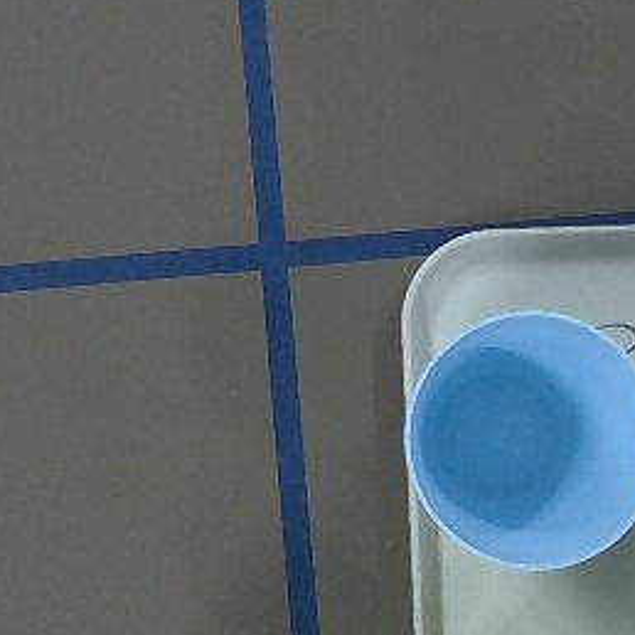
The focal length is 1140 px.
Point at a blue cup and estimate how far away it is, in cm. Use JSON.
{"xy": [532, 427], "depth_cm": 41.5}
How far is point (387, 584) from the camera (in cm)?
40.9
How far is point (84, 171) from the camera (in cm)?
42.1
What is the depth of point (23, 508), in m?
0.405
